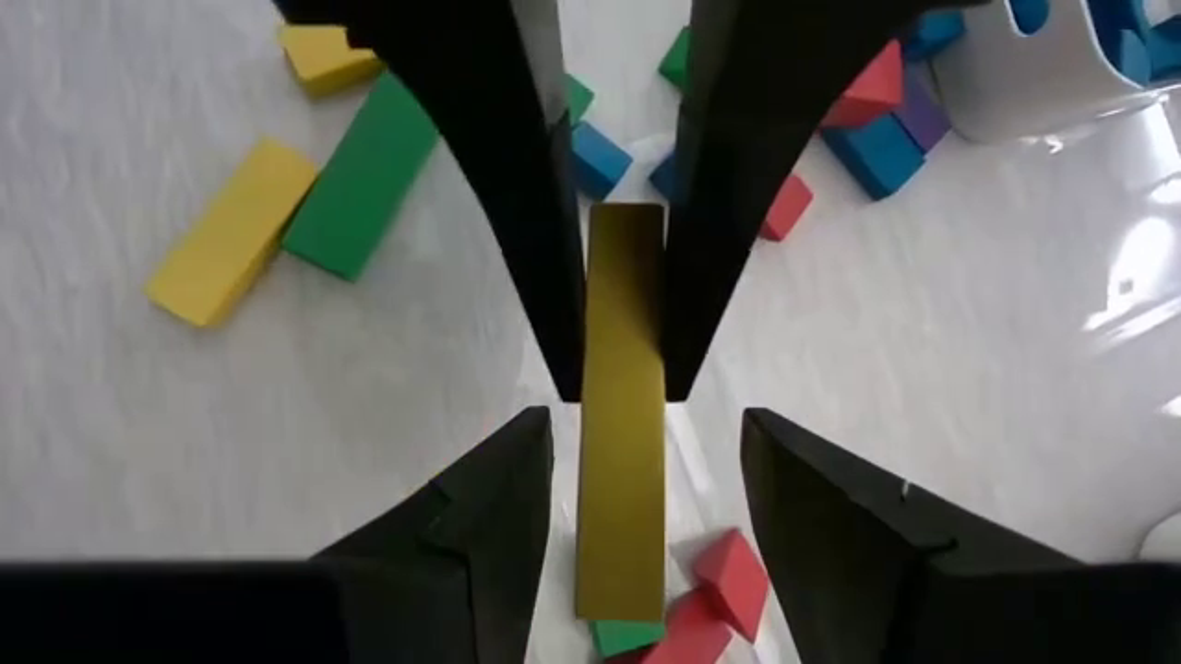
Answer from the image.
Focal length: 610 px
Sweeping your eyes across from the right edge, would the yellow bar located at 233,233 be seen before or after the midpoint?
after
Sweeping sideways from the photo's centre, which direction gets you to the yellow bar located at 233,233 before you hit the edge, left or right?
left
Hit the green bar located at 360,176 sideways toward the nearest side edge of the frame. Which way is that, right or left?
left
